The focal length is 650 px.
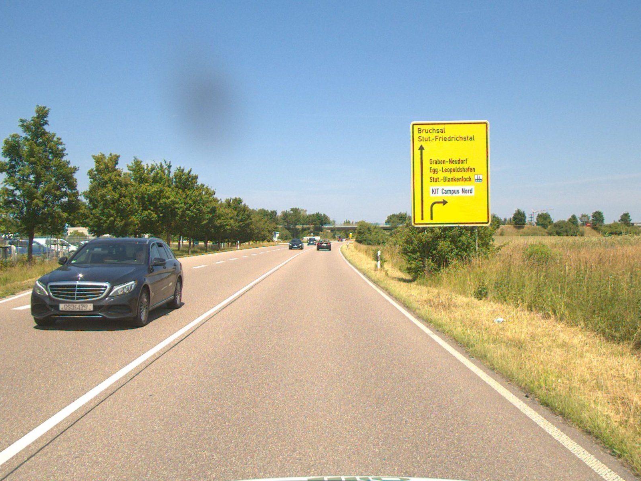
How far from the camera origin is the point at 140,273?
11876 mm

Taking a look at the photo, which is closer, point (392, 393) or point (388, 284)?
point (392, 393)

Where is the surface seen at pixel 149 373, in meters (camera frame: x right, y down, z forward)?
(-1.88, 1.40, 7.16)

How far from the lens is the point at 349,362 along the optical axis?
802cm

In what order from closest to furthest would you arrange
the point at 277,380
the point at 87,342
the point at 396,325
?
the point at 277,380
the point at 87,342
the point at 396,325

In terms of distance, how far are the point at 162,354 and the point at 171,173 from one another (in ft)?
193

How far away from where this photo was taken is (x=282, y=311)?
1356 cm

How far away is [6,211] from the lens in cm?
4005

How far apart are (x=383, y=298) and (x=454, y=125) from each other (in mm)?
8707

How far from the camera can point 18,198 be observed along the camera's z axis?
3386 cm

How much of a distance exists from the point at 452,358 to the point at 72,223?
104 ft

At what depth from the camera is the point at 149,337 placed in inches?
382

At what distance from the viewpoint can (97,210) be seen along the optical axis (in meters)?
43.6

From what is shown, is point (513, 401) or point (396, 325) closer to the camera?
point (513, 401)

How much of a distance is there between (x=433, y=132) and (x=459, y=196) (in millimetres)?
2339

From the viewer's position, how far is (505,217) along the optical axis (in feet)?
74.5

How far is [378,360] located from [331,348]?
1.01 meters

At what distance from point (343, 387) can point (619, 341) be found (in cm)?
489

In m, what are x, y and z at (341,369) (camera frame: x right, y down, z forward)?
(0.24, 1.45, 7.63)

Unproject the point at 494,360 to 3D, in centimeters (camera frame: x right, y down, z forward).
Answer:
(216, 142, 802)

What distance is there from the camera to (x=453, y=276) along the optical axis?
66.2 feet

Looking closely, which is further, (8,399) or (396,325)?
(396,325)

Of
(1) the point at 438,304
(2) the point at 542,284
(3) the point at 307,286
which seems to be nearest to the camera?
(2) the point at 542,284
